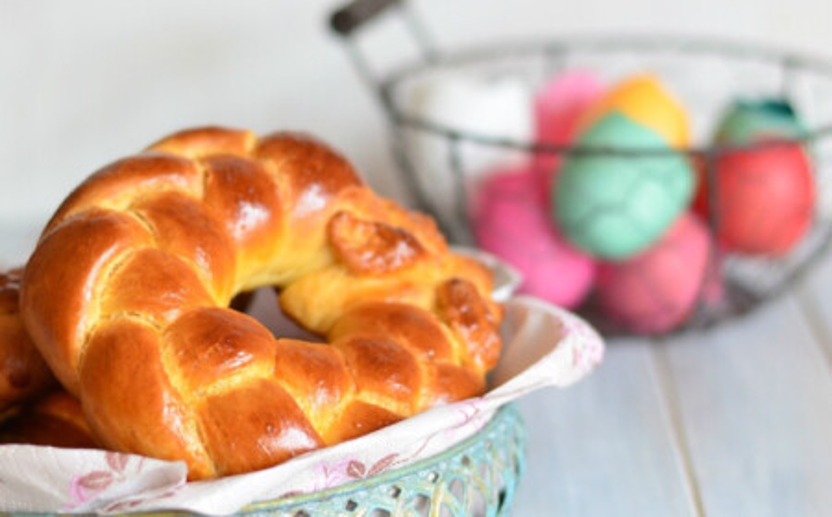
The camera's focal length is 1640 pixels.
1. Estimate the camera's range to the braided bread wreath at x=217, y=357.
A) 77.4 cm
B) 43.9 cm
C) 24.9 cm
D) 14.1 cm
B
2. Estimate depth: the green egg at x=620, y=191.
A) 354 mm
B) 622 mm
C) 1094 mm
B
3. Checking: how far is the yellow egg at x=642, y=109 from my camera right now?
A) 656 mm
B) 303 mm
A
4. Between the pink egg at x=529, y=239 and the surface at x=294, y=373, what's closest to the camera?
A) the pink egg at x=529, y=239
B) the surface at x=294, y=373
B
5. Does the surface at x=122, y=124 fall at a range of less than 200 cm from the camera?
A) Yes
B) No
A
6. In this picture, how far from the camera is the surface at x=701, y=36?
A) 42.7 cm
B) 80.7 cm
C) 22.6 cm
B
